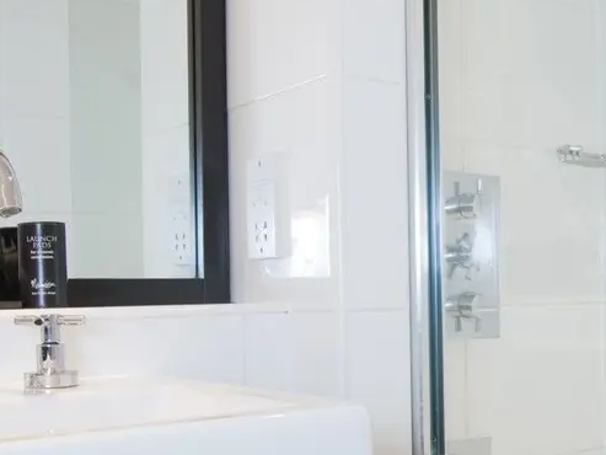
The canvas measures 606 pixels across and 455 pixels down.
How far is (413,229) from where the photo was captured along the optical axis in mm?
1384

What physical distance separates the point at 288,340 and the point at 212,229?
0.24 metres

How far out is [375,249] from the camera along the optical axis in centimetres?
135

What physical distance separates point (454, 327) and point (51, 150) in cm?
62

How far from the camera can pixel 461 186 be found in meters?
1.47

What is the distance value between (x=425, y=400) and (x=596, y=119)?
2.18ft

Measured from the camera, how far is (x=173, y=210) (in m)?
1.52

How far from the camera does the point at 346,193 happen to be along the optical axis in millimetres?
1320

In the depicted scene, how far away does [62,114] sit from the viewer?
1450mm

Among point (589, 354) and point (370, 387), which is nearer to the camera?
point (370, 387)

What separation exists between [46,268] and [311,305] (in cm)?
34

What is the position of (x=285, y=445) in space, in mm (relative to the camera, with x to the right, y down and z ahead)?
(-13, 187, 828)

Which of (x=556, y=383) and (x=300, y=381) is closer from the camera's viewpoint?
(x=300, y=381)

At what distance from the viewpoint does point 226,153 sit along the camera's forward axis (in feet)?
5.07

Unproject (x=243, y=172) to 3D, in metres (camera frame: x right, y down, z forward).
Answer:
(-0.08, -0.08, 1.50)

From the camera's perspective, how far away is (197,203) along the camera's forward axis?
1.52 meters

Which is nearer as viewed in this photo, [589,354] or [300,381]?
[300,381]

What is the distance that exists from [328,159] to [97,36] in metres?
0.41

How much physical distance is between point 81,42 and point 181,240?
12.3 inches

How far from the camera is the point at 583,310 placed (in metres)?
1.64

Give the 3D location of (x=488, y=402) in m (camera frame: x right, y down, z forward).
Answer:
(0.29, 0.28, 1.48)
